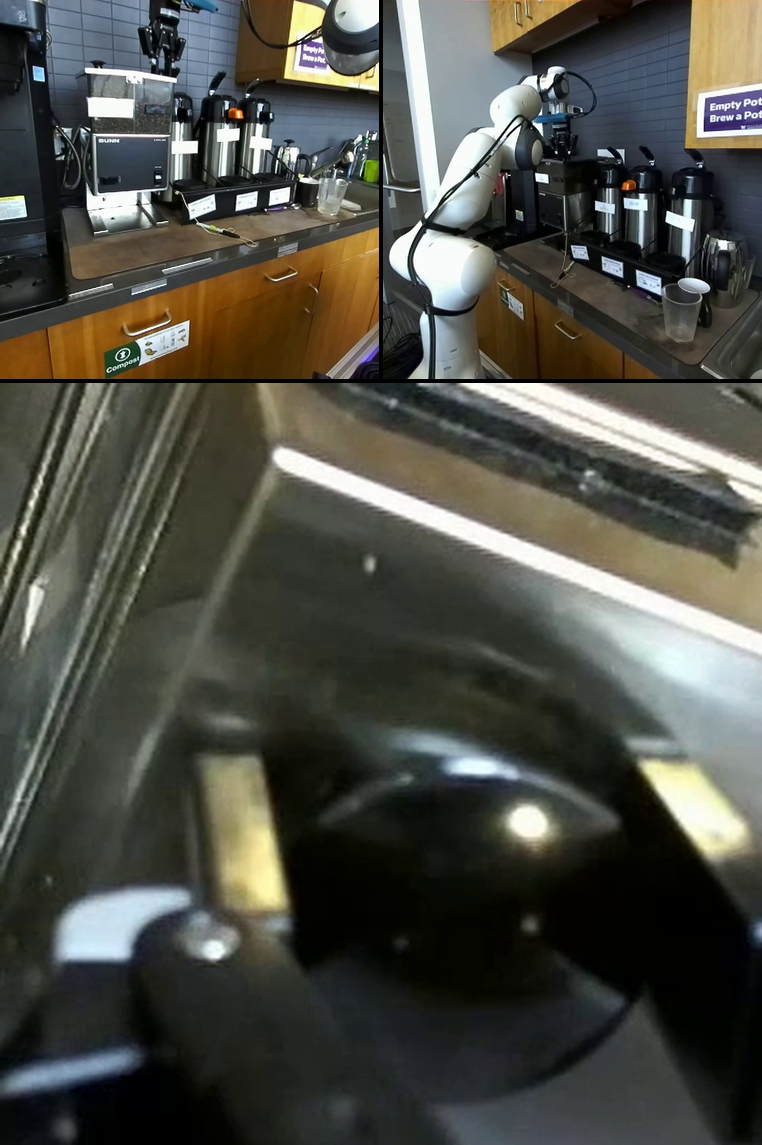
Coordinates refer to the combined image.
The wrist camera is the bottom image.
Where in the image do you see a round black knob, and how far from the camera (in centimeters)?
[463, 878], 15.9 centimeters

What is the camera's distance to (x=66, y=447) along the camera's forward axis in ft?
1.84

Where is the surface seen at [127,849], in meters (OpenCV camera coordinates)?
(-0.027, 0.009, 0.173)

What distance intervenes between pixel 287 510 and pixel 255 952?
0.05m

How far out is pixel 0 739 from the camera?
0.57 meters

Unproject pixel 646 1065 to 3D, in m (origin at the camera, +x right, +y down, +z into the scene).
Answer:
(0.028, 0.033, 0.186)

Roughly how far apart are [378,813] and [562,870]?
0.02m

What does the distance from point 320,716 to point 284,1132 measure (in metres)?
0.08

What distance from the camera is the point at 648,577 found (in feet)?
0.57

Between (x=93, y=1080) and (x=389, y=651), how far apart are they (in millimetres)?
63

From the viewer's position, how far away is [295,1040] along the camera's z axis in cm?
11.0

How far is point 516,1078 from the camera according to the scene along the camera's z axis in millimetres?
172

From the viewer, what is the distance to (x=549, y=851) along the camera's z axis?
161 millimetres

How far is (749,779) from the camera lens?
0.18 m

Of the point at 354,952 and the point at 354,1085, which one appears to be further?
the point at 354,952

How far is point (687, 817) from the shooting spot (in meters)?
0.16
